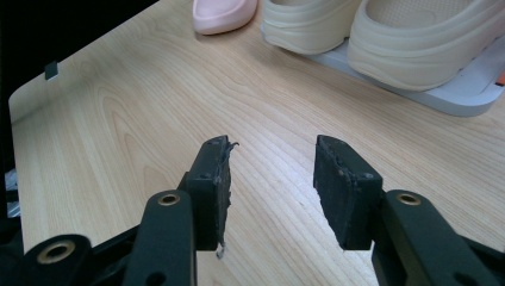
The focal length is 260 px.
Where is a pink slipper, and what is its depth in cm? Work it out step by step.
Location: (219, 14)
Edge pixels: (193, 17), (251, 17)
Size in the image = 251 − 193 = 58 px
Real size ≈ 7.6 cm
Distance from the camera = focal length × real size ÷ size in the image = 260 × 7.6 ÷ 58 = 34.1 cm
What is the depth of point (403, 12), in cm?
21.5
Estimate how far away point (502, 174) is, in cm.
16.7
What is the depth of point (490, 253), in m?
0.06
